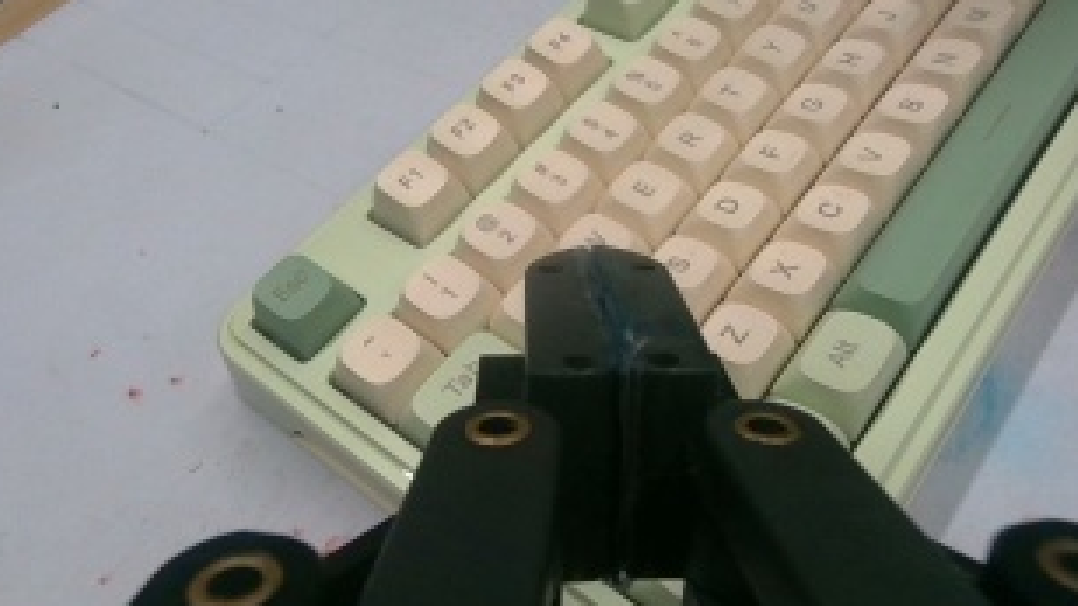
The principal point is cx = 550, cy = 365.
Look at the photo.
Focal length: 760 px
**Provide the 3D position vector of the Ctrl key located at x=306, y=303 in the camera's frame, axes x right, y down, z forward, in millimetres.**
(-52, -13, 161)

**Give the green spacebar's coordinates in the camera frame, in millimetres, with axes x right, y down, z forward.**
(69, -16, 148)

